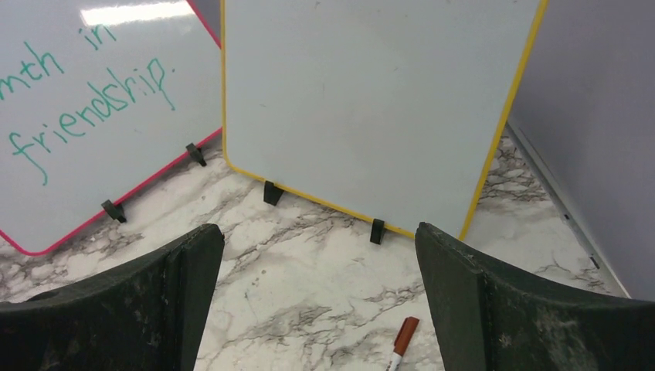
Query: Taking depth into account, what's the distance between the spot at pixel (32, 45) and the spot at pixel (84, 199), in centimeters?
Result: Around 22 centimeters.
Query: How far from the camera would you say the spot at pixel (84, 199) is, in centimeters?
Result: Around 50 centimeters.
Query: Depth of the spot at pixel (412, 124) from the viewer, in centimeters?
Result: Around 35 centimeters.
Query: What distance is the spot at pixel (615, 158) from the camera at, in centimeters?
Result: Around 34 centimeters.
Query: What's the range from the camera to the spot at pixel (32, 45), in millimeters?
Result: Around 450 millimeters.
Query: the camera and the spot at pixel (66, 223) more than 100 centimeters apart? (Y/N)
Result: N.
